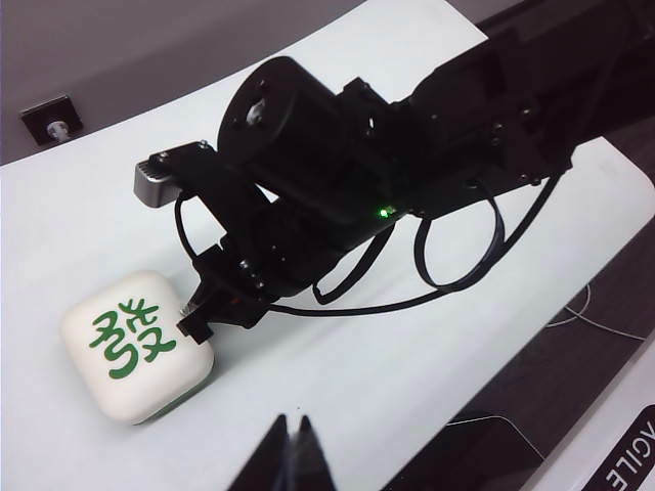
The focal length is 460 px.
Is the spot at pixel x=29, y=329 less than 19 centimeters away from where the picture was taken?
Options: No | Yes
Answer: No
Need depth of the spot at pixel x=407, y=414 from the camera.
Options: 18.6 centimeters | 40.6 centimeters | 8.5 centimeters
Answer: 40.6 centimeters
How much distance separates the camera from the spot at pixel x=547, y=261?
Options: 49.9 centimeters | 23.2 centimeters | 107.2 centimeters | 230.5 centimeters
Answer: 49.9 centimeters
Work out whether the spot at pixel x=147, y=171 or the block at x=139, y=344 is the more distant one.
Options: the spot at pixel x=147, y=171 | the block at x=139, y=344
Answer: the block at x=139, y=344
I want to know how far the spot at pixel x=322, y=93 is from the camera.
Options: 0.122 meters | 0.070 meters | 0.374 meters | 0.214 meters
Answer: 0.214 meters
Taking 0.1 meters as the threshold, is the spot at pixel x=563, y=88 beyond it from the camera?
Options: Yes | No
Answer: Yes
